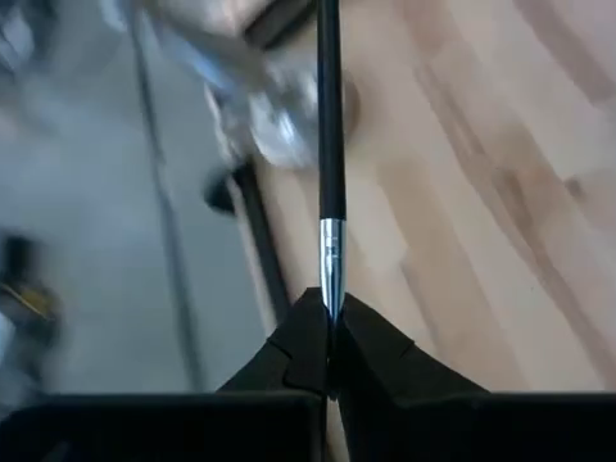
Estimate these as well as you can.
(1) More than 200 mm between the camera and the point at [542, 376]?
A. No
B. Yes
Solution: B
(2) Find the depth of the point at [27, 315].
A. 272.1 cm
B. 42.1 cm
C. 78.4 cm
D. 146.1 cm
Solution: A
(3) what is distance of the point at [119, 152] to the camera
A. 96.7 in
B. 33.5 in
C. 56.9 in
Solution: A
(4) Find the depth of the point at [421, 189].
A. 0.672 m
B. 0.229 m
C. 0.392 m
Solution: C
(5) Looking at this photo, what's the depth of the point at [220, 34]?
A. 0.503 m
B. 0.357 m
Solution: B
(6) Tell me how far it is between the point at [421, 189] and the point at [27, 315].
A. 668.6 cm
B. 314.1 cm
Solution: B
